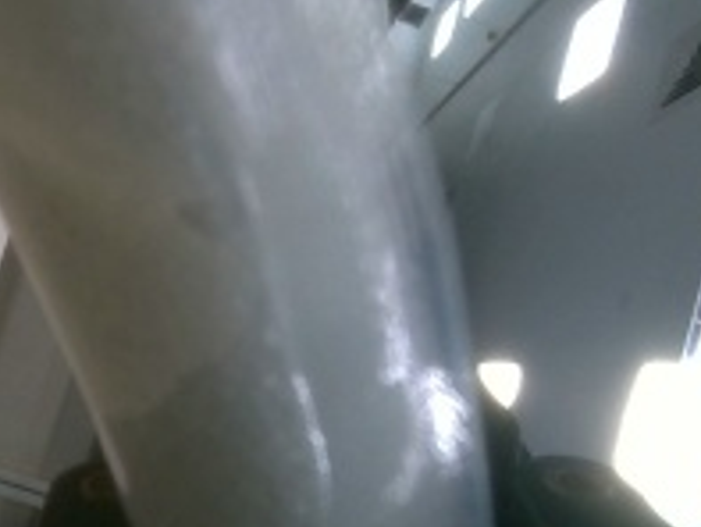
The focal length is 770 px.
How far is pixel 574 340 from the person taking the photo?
3354mm

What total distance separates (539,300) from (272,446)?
3.533 metres

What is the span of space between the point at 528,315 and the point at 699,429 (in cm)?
82.1

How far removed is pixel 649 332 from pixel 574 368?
318mm

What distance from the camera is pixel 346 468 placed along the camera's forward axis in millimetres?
69

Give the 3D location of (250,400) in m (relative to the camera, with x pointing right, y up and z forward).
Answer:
(-0.009, -0.012, 0.066)

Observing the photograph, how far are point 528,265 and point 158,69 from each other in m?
3.597

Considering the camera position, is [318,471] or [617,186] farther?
[617,186]

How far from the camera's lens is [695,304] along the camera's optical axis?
3089mm

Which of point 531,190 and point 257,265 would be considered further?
point 531,190

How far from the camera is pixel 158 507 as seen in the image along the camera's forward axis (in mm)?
66

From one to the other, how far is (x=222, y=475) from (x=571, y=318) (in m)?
3.452

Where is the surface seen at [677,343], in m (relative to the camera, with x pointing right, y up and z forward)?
(1.200, -0.305, 3.089)

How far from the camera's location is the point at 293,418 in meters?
0.067

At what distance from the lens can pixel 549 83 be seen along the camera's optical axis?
3.727m

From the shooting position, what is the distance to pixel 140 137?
6.4cm

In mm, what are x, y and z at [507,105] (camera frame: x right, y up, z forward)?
(706, 730, 3801)

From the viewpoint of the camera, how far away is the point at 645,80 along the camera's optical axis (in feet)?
11.382

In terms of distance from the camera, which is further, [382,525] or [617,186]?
[617,186]

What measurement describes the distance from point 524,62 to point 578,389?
152.8 centimetres

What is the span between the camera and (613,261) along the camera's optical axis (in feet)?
10.940

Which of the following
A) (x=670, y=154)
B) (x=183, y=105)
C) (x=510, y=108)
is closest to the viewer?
(x=183, y=105)

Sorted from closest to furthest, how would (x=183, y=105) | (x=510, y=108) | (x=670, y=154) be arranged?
(x=183, y=105), (x=670, y=154), (x=510, y=108)
